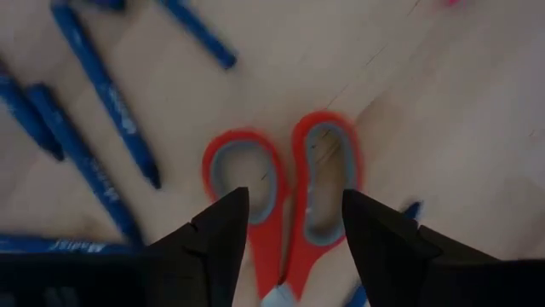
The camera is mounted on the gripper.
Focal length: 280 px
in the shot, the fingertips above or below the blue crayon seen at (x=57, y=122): Below.
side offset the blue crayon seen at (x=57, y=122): 10.8cm left.
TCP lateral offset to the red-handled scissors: 0.6cm left.
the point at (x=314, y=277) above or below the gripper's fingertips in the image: Below.
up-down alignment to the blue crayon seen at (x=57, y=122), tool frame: 2.7cm up.
